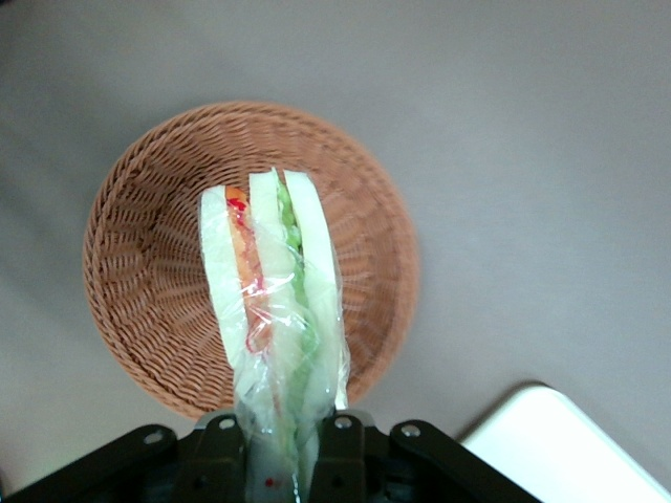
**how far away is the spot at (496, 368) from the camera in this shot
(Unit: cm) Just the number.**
41.8

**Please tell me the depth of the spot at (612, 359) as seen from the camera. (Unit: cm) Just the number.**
41.3

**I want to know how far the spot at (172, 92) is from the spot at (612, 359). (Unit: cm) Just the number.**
50.8

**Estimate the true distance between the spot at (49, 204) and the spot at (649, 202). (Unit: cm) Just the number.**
58.2

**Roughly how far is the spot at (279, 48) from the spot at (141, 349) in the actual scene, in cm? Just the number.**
30.5

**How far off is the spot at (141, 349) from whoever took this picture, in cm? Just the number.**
37.6

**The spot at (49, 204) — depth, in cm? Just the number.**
40.0

